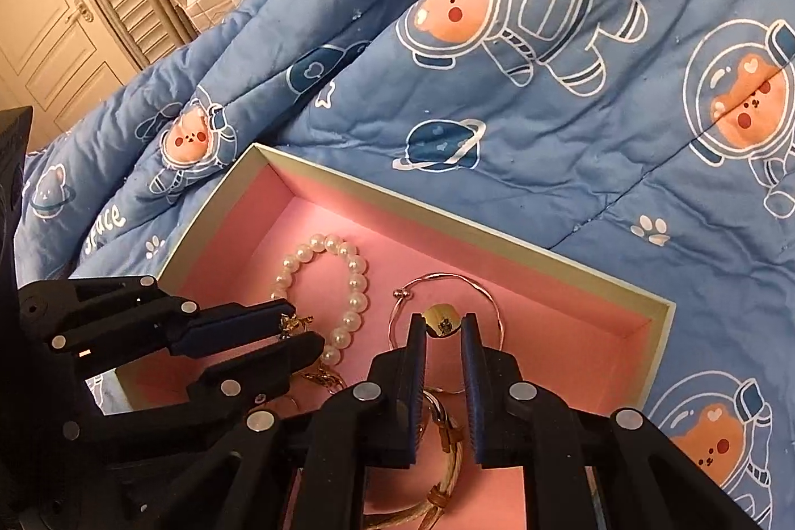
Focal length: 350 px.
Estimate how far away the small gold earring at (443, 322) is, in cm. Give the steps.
Real size ≈ 1.3 cm
Edges: (436, 304), (449, 336)
Apparent size = √((449 - 436)² + (336 - 304)²) = 35 px
Distance from the camera = focal length · real size / apparent size = 350 · 1.3 / 35 = 13.0 cm
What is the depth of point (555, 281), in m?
0.12
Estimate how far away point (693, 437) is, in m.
0.10
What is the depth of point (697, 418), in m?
0.10
